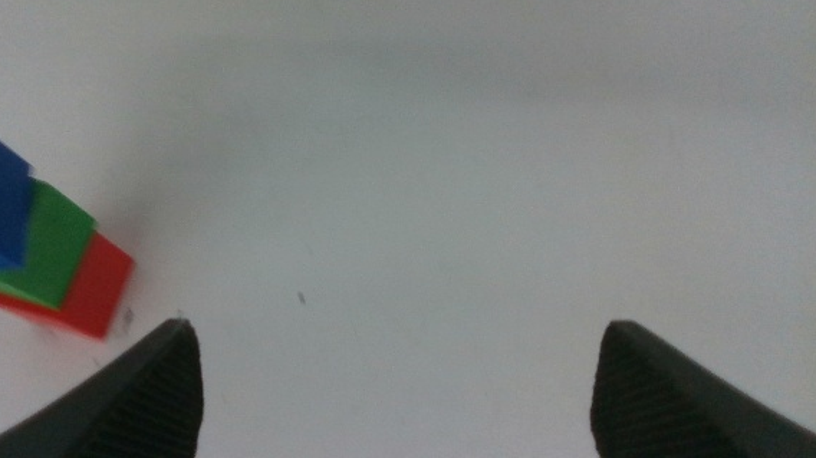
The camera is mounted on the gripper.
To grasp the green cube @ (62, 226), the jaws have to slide left.
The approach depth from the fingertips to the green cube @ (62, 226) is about 0.193 meters.
